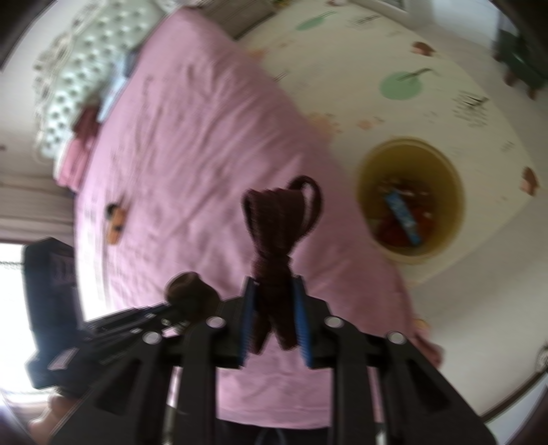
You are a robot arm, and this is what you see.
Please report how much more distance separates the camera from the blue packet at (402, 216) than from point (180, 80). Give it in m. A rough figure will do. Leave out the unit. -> 0.12
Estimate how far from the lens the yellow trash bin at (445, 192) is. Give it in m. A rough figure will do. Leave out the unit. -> 0.40
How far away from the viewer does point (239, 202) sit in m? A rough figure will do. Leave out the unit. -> 0.28
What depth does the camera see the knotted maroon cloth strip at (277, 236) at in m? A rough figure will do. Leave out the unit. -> 0.11
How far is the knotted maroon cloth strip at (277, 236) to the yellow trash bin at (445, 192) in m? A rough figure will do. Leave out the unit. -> 0.54
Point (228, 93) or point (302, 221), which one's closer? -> point (302, 221)
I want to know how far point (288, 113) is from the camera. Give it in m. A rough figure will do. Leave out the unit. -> 0.30
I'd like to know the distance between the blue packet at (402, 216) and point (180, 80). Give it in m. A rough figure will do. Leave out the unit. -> 0.73
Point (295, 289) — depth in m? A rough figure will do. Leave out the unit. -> 0.10
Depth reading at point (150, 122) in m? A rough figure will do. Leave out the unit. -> 0.47
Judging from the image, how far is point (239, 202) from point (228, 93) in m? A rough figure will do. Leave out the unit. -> 0.22
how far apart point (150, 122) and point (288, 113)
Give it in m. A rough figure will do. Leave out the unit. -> 0.43
